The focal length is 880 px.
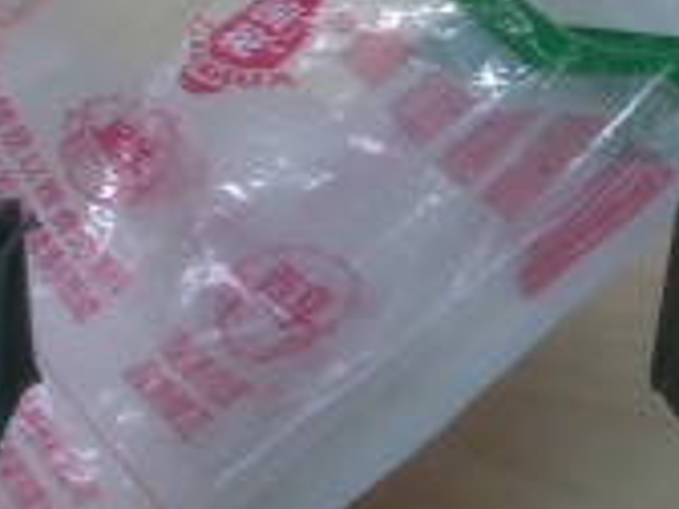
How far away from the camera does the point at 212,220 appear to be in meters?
0.127

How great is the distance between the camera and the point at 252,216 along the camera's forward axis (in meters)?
0.125

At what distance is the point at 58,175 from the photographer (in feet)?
0.430

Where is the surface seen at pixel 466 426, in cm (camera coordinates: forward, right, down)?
(16.8, 2.3, 3.1)

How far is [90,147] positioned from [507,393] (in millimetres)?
91

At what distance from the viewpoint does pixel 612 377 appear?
17.4 cm

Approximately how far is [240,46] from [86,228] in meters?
0.039

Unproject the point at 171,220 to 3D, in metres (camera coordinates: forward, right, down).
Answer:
(0.128, -0.025, -0.005)

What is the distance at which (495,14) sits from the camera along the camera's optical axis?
0.133 meters

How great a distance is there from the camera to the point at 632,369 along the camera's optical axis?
6.90 inches

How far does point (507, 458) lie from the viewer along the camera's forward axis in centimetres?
16.4

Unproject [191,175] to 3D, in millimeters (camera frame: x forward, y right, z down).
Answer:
(130, -22, -12)

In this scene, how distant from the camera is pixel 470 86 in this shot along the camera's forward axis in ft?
0.419

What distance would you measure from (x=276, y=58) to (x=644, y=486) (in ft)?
0.319

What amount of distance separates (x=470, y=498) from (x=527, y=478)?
0.011 meters

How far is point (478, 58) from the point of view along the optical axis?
13.0 cm

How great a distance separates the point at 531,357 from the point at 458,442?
2.4cm
